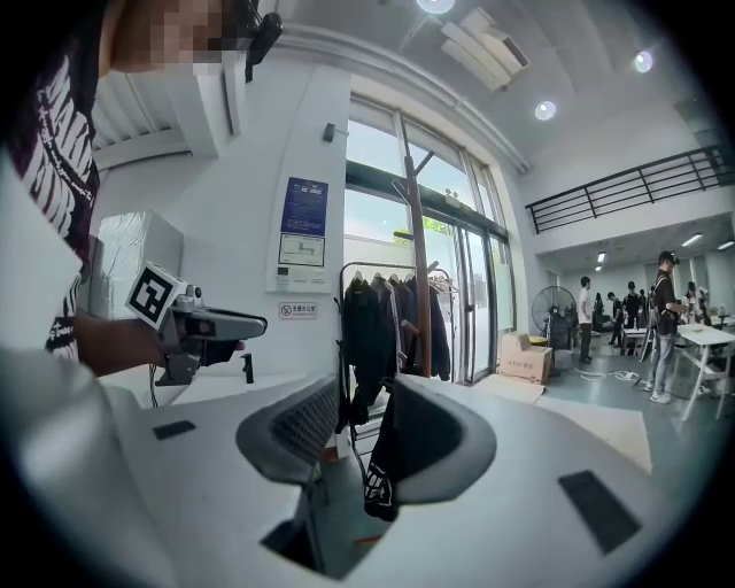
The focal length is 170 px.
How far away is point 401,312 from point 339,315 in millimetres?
413

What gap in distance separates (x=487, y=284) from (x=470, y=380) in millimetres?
1542

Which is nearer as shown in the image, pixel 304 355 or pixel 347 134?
pixel 304 355

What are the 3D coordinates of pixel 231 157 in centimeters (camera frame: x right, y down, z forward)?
(-103.8, -103.3, 92.5)

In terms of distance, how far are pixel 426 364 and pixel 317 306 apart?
2.779ft

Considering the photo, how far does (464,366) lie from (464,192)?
2.941 meters

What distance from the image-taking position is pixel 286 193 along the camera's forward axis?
42.13 inches

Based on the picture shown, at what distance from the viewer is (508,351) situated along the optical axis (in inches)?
86.46

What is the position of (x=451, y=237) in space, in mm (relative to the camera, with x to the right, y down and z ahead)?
(1206, -777, 2243)

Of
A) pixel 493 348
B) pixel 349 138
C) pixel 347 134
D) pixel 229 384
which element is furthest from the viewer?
pixel 493 348

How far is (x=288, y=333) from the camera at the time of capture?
1.036 m

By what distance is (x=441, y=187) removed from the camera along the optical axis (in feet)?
7.766

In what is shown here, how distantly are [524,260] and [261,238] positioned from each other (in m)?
4.206

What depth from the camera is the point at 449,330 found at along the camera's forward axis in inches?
63.27

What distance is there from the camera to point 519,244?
2.766m

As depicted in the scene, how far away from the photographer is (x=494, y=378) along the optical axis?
7.172ft

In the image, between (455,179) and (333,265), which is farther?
(455,179)

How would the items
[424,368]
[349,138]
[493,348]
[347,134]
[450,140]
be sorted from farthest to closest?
[450,140]
[493,348]
[349,138]
[347,134]
[424,368]

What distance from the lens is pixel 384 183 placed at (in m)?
1.717

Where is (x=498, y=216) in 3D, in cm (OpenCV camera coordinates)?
(290.6, -166.2, 308.3)

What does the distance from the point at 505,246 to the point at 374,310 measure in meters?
3.638

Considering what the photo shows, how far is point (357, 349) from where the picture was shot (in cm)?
106.7

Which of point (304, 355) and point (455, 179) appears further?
point (455, 179)
